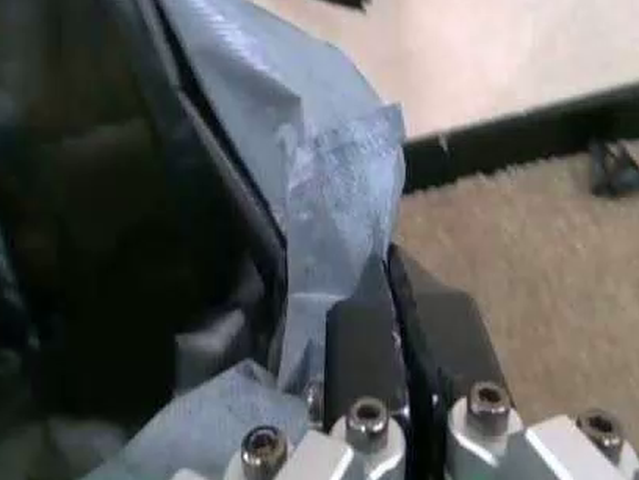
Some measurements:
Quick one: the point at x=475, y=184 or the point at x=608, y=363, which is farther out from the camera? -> The point at x=475, y=184
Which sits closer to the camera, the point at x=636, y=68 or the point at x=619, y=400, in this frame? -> The point at x=619, y=400
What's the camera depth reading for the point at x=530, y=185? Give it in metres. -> Approximately 0.527 m
